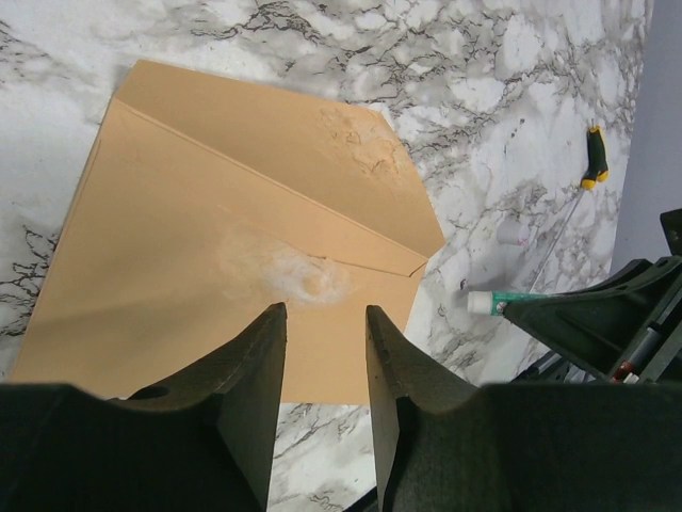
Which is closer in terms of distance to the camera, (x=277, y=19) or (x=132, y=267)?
(x=132, y=267)

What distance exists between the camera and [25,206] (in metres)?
0.140

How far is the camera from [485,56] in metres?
0.313

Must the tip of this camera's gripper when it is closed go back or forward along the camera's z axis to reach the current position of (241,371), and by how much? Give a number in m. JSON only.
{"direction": "back", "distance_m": 0.061}

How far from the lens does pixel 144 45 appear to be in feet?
0.509

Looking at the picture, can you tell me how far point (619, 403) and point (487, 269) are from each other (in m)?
0.361

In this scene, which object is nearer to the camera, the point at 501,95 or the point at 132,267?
the point at 132,267

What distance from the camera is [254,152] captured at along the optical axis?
193 mm

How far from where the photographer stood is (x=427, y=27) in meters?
0.262

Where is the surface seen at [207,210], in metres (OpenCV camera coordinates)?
(-0.060, -0.022, 0.182)

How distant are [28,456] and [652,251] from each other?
2.617ft

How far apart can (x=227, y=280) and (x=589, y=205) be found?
1.699 feet

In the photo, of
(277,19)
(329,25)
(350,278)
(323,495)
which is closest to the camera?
(277,19)

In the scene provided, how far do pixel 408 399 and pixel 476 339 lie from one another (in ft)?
1.128

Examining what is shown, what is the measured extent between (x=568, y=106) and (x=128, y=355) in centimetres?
46.7

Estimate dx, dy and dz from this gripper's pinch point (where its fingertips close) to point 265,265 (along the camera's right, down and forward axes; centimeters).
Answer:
(-3.2, -1.7, 5.9)

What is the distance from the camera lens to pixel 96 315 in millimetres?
159

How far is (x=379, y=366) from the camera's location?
10.0cm

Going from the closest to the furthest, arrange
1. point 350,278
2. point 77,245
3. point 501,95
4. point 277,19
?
point 77,245 → point 277,19 → point 350,278 → point 501,95

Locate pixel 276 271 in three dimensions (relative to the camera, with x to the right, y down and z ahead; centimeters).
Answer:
(-3.5, 0.5, 21.3)

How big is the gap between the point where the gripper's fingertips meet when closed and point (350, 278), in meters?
0.104

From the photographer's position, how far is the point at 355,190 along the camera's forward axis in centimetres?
22.9

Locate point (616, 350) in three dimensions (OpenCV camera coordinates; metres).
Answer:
(0.194, 0.063, 0.294)

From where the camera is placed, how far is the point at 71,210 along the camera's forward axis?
0.486 ft

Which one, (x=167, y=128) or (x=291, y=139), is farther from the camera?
(x=291, y=139)

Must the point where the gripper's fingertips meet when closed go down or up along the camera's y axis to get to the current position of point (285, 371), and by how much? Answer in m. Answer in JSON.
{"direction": "down", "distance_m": 0.042}

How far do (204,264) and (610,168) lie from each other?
1.954 feet
